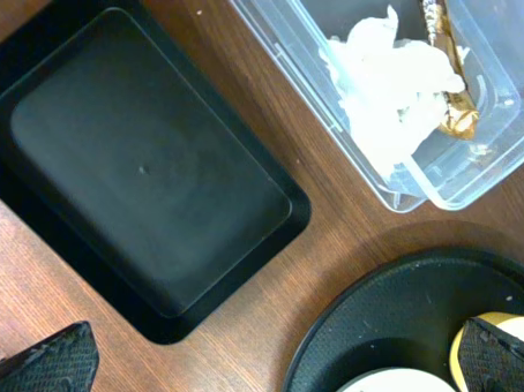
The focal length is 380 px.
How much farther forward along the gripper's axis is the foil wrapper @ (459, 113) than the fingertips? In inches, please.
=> 11.7in
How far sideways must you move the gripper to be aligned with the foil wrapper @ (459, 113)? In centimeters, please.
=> right by 17.4cm
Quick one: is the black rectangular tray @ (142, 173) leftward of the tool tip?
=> yes
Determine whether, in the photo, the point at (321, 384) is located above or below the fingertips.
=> below
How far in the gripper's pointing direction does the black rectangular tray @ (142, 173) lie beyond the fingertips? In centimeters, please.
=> 25.4cm
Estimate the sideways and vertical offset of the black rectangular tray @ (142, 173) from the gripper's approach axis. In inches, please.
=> left by 5.1in and down by 2.0in
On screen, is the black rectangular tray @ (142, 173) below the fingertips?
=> no
